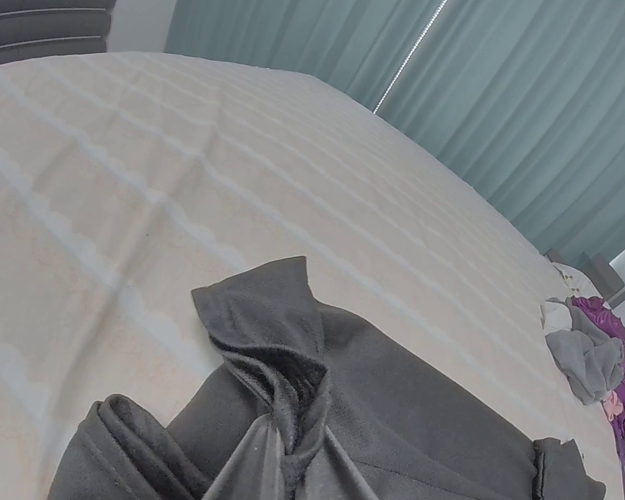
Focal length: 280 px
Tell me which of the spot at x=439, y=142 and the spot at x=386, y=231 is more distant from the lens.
the spot at x=439, y=142

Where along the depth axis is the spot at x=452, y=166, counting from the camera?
approx. 1.42 m

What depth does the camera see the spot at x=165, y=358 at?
approx. 0.13 m

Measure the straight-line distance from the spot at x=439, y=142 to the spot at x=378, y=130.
approx. 0.69 m

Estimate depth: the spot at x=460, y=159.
approx. 1.39 m

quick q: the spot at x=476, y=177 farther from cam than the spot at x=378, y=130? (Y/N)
Y

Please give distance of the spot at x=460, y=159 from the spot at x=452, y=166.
approx. 0.06 m

